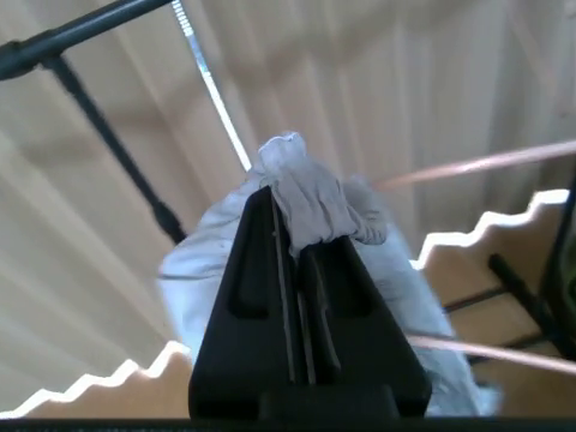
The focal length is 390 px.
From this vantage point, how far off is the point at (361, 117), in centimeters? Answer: 89.3 cm.
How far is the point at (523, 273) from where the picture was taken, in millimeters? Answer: 1223 mm.
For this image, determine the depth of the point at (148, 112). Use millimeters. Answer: 731 mm.
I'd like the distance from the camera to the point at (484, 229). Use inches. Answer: 52.9 in.
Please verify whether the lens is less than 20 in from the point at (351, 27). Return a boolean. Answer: False
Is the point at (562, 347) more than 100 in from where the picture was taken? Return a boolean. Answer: False
